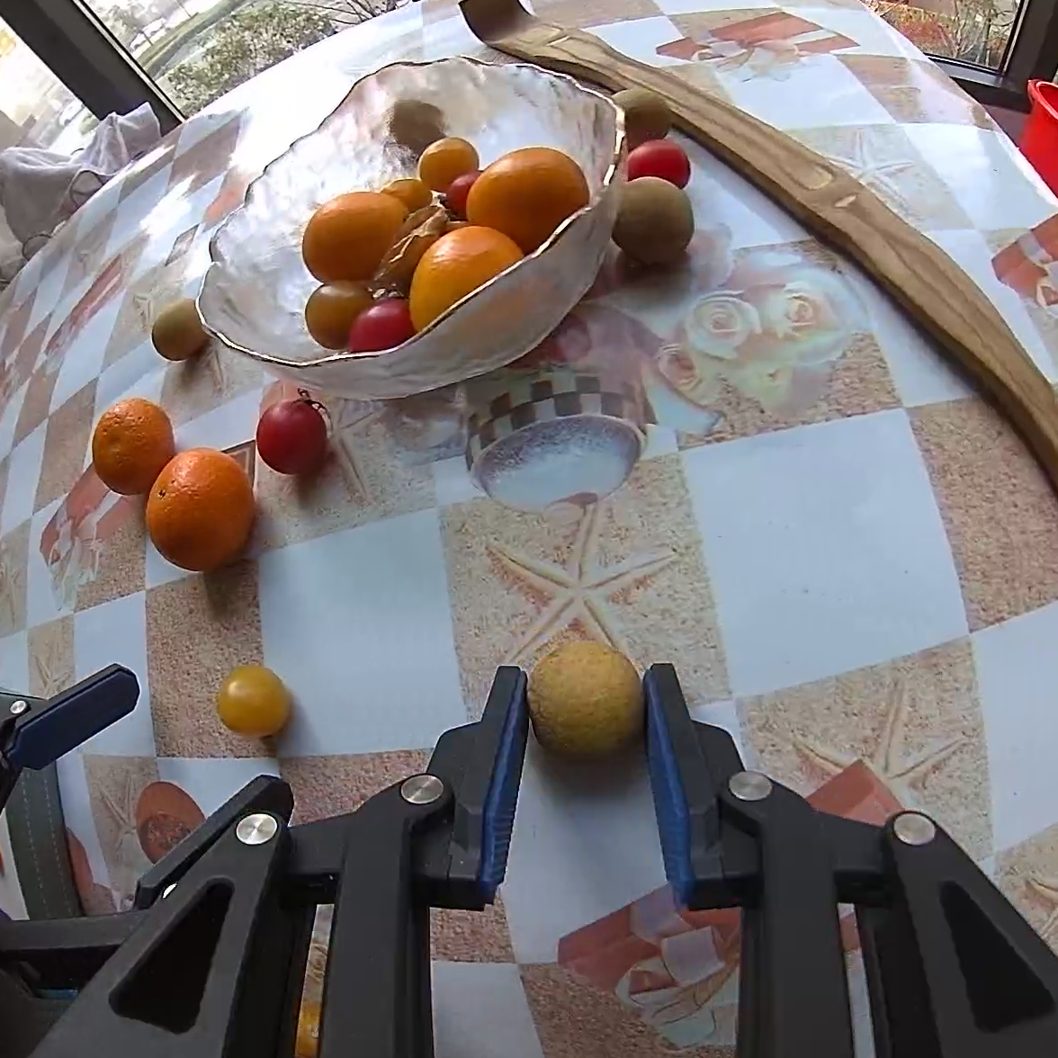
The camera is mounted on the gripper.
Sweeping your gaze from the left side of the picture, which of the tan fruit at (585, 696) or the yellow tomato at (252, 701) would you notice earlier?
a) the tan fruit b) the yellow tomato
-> b
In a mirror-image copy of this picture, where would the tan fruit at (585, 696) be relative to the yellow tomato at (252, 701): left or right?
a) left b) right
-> a
